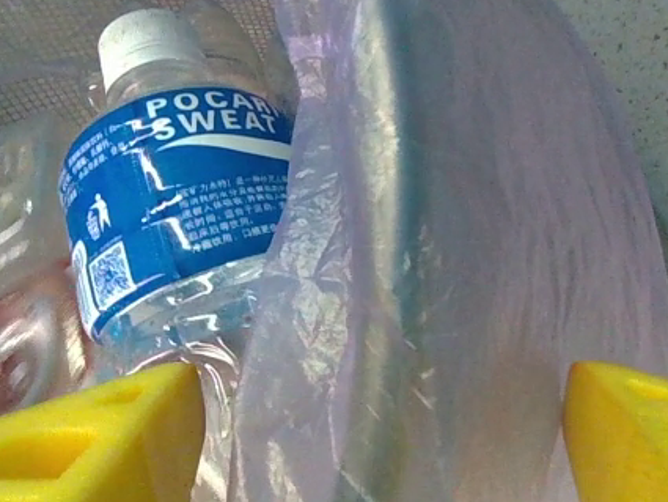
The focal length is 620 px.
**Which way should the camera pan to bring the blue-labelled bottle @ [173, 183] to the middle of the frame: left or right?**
left

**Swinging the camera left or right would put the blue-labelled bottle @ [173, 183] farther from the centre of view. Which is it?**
right

